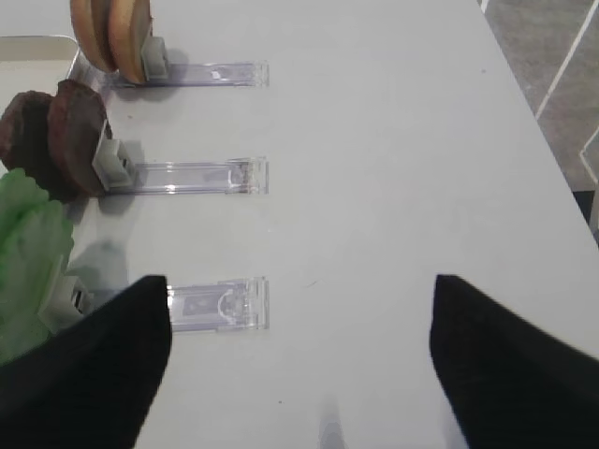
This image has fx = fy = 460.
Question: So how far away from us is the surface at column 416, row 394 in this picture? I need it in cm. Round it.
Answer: 30 centimetres or so.

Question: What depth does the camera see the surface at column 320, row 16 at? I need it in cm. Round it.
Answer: I'd say 57 centimetres.

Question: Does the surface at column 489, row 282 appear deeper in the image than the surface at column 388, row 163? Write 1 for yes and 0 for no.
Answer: 0

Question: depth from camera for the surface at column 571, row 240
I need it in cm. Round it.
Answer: 38 centimetres or so.

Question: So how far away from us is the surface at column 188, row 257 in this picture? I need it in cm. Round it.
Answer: It's 37 centimetres away.

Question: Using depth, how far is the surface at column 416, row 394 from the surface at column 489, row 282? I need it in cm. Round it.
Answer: Roughly 11 centimetres in a straight line.

